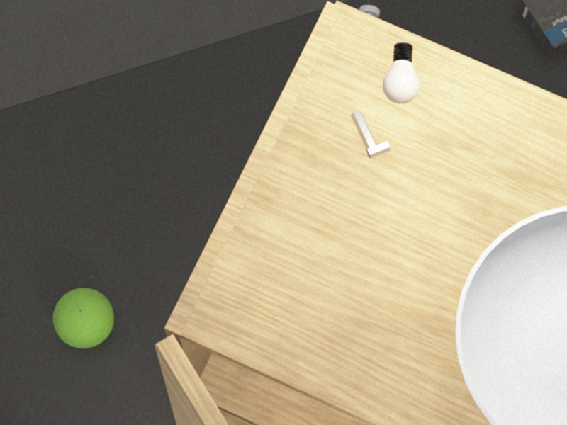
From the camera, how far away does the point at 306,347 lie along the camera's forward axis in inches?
43.89

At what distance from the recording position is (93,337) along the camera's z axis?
171.3 centimetres

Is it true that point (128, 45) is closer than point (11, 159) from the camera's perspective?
No

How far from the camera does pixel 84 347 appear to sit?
1725 mm

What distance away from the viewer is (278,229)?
3.737ft

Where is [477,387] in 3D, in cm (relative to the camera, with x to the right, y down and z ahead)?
(12.5, 11.3, 107.4)

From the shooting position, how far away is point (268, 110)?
6.026ft

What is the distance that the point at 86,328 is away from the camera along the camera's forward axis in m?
1.706

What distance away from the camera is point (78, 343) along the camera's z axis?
1.716 metres

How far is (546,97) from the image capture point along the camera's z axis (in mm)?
1170

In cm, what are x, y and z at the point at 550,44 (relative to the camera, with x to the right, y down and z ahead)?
(29.5, -18.5, 184.0)

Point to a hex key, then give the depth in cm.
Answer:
(368, 137), 115.2 cm

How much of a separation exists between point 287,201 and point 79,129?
72.3 centimetres

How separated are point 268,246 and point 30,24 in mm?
1839

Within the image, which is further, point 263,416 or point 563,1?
point 563,1

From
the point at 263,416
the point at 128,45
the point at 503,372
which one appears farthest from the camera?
the point at 128,45

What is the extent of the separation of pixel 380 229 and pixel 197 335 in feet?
0.475

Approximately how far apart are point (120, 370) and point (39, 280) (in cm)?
13.1
